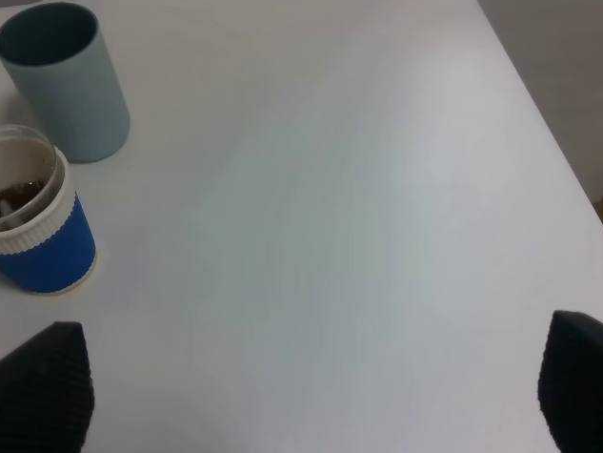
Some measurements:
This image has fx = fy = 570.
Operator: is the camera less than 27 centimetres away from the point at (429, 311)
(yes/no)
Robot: No.
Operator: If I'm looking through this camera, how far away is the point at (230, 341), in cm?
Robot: About 35.8 centimetres.
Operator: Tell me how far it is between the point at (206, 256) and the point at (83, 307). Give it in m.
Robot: About 0.086 metres.
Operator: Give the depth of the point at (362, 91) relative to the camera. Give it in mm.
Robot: About 502 millimetres.
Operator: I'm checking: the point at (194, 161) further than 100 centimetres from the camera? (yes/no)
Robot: No.
